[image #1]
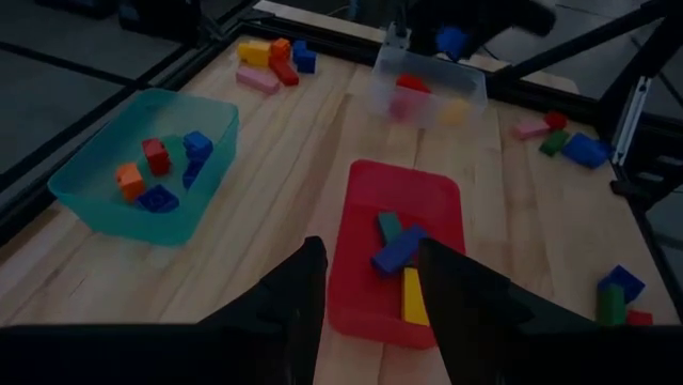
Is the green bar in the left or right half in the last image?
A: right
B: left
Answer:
A
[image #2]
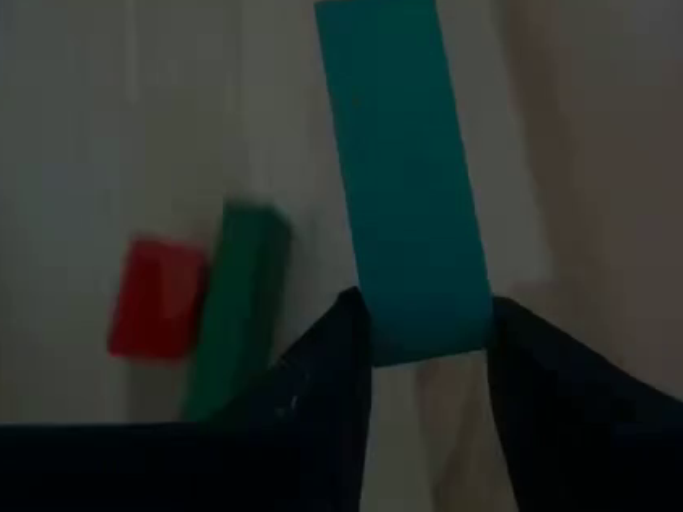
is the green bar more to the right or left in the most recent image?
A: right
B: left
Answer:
B
